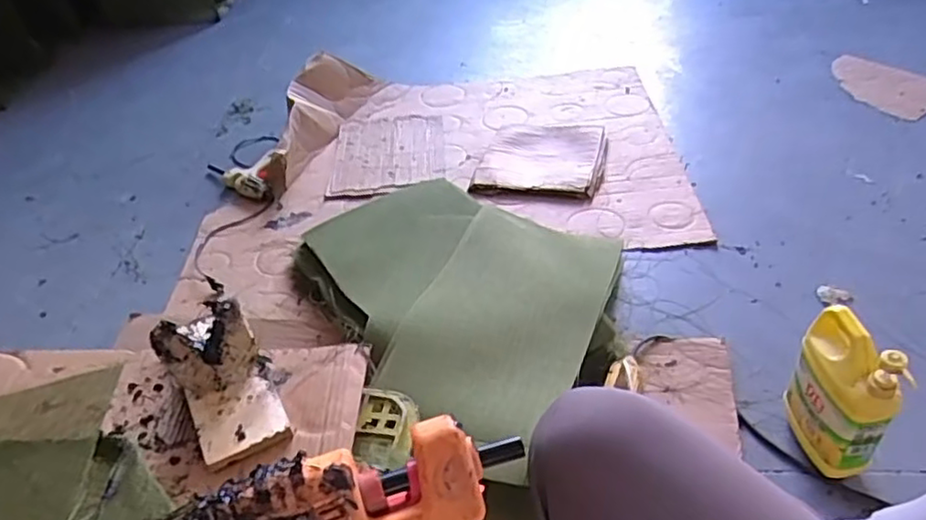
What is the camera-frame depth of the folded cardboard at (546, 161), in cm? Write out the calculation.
Edges: (481, 158), (604, 165)
Physical span across the view ≈ 28.8 cm
Apparent span = √((604 − 481)² + (165 − 158)²) = 123 px
Focal length ≈ 660 px
Distance from the camera = focal length × physical span ÷ apparent span = 660 × 28.8 ÷ 123 = 154.5 cm
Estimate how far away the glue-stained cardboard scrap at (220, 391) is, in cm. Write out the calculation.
Edges: (208, 301), (273, 444)
Physical span across the view ≈ 15.0 cm
Apparent span = √((273 − 208)² + (444 − 301)²) = 157 px
Distance from the camera = focal length × physical span ÷ apparent span = 660 × 15.0 ÷ 157 = 63.1 cm
